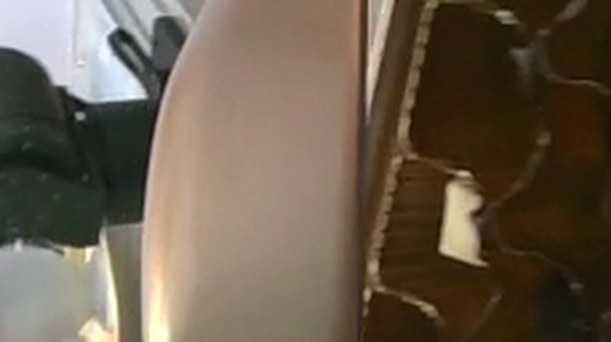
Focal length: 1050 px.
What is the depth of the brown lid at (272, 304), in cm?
6.5
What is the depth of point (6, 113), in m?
0.465
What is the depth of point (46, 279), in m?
0.745
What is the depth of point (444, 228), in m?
0.281
